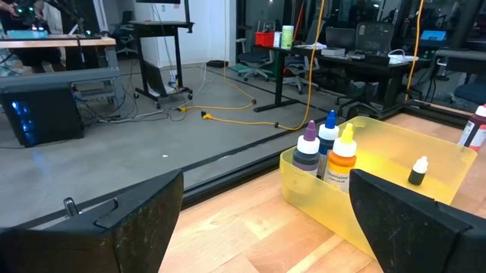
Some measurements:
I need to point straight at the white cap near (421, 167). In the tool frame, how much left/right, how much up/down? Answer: Right: 25.9 centimeters; down: 11.3 centimeters
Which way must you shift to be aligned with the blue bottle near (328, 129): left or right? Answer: Right
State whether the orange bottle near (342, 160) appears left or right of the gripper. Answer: Right
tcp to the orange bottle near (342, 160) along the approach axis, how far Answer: 17.9 centimeters
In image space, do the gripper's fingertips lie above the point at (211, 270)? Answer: Yes
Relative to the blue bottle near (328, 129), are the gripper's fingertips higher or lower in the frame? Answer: Lower
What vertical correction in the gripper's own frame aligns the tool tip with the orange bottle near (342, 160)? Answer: Down: 7.2 centimeters
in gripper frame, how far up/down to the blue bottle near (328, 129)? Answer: Down: 4.9 centimeters
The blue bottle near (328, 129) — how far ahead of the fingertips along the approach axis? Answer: 23.3 centimeters
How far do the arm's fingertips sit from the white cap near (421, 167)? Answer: 37.1 centimeters
